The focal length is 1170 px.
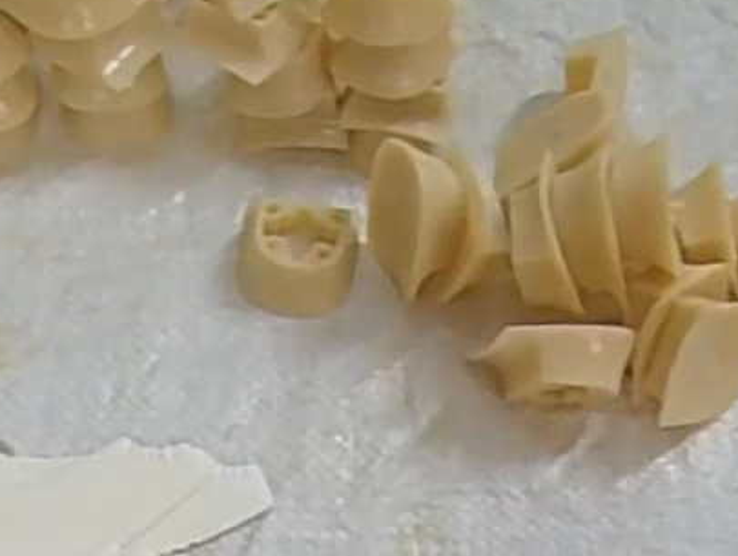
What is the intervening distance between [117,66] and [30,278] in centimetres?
7.6

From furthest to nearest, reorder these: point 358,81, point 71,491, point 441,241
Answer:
point 358,81
point 441,241
point 71,491

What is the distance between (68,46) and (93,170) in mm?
45

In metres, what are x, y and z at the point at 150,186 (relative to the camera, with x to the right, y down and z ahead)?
(-0.076, -0.032, 0.402)

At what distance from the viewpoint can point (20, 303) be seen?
14.54 inches

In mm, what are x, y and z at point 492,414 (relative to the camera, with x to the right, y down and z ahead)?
(38, 42, 366)

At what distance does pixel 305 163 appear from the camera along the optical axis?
0.412 metres

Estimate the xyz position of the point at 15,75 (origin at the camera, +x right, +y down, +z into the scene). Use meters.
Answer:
(-0.119, -0.068, 0.387)

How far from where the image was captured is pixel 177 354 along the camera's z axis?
14.41 inches

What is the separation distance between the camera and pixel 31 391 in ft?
1.154

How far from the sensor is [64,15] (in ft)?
1.225

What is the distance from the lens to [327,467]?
34.8cm

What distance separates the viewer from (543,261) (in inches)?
13.85

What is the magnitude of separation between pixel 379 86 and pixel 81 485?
167 mm

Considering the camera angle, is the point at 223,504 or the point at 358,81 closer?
the point at 223,504

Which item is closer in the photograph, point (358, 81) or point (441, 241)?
point (441, 241)

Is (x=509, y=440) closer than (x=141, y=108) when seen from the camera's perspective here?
Yes

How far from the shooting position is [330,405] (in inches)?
14.15

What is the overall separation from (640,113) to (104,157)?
20.2cm

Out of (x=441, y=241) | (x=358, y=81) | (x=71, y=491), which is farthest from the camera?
(x=358, y=81)

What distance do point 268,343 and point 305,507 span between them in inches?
2.21

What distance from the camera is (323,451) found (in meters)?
0.350

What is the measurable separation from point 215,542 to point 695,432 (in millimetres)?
152
